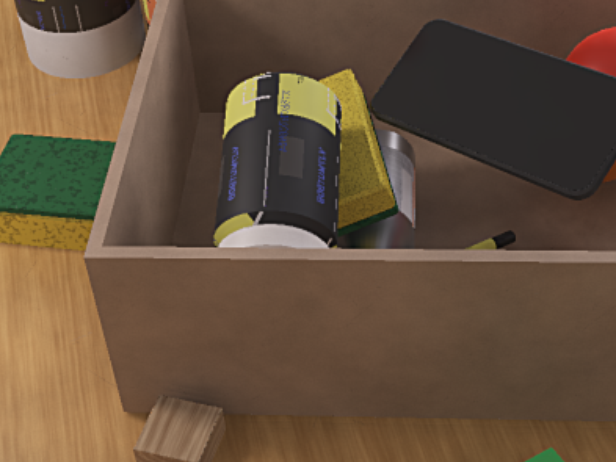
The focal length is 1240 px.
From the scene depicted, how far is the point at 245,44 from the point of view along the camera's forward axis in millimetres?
806

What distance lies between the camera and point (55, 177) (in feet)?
2.511

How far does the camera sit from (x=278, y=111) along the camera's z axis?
2.105ft

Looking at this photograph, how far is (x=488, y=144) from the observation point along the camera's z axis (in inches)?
26.41

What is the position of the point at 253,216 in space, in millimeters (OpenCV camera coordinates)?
(-27, -7, 612)

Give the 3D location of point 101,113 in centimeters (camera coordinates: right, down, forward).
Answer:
(-14.4, -8.2, 86.3)

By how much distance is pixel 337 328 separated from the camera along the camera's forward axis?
2.010 ft

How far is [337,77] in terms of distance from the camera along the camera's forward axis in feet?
2.388

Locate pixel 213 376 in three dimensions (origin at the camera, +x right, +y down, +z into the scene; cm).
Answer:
(-4.9, 7.6, 64.7)

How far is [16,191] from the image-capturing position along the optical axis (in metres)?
0.758

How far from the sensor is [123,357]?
64.1 cm

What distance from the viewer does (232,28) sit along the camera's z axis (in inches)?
31.43
